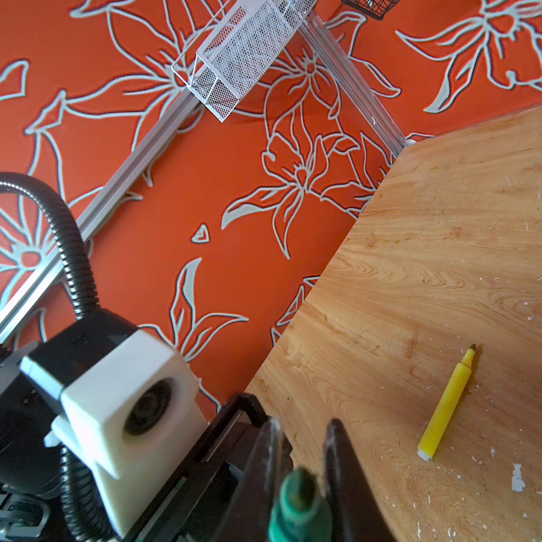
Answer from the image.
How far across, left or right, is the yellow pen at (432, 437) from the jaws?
0.132 meters right
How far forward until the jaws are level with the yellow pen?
0.134 meters
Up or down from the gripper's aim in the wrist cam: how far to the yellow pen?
0.196 meters down
